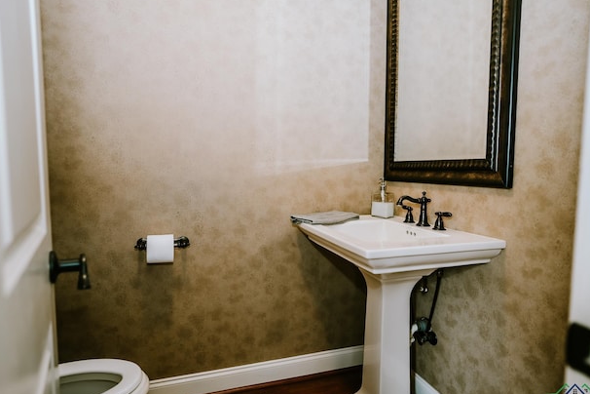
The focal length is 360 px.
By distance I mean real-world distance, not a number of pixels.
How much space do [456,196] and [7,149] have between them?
1.54 metres

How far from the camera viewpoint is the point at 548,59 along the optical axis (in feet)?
3.83

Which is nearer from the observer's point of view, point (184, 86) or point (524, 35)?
point (524, 35)

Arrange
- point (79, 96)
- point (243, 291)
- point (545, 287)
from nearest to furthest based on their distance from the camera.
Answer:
point (545, 287)
point (79, 96)
point (243, 291)

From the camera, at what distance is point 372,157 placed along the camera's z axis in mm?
2024

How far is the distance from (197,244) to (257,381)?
0.80 metres

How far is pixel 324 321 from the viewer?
200 cm

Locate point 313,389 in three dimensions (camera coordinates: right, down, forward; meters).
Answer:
(0.09, 1.01, 1.86)

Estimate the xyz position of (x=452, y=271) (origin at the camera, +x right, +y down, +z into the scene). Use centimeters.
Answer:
(70, 33, 159)

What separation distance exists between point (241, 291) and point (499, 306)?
116cm

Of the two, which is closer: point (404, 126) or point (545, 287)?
point (545, 287)

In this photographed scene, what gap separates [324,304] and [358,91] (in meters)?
1.19

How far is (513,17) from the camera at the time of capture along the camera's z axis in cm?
127

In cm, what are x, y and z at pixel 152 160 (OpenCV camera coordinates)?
(-66, -17, 166)

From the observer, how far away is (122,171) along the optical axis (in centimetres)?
162

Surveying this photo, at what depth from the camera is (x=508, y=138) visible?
1.29 metres

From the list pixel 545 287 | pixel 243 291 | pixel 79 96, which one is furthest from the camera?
pixel 243 291

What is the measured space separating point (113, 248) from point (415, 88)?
1636 millimetres

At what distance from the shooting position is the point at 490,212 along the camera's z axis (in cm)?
138

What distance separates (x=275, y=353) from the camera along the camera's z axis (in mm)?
1912

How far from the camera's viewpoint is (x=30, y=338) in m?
0.45

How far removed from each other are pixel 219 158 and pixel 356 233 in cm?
76

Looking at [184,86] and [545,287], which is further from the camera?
[184,86]
